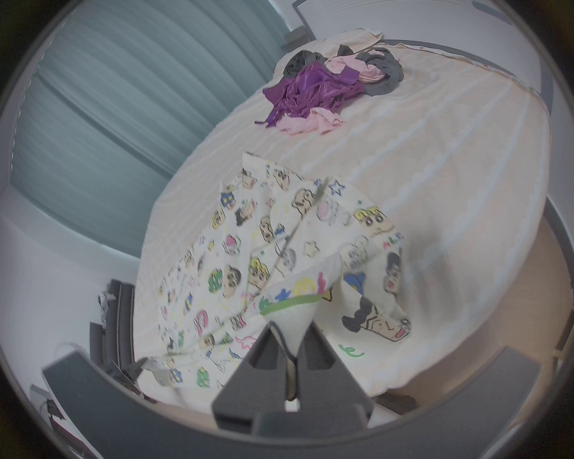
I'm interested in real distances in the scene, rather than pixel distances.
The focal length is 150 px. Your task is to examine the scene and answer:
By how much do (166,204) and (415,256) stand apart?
110.3 cm

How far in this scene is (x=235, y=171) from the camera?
0.422 metres

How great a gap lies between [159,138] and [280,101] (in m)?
1.381

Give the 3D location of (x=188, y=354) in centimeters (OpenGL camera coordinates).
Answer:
(-20.3, -25.7, -23.3)

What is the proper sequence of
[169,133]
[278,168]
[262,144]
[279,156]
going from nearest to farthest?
[278,168] < [279,156] < [262,144] < [169,133]

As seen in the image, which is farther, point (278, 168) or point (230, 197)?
point (230, 197)

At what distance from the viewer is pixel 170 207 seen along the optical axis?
0.713 m

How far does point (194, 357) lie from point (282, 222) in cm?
31.6

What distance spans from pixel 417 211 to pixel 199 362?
42.6cm

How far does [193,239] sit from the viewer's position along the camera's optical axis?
40.6 centimetres

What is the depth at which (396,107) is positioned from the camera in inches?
8.57

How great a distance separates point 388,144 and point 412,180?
0.272 ft

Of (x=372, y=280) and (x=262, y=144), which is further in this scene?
(x=262, y=144)

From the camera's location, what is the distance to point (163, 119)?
37.05 inches

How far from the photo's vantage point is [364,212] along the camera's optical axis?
7.14 inches

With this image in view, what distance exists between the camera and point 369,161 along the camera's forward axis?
214 millimetres

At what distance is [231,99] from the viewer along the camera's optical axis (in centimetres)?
106.6

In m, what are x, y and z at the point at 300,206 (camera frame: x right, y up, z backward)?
(0.021, 0.036, -0.234)

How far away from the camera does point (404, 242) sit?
0.491 ft

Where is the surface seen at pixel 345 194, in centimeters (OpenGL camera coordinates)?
(8.3, 4.9, -20.5)

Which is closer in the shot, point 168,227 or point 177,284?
point 177,284

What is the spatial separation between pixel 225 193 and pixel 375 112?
1.259 feet

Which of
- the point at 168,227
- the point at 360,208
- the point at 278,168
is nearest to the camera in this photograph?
the point at 360,208
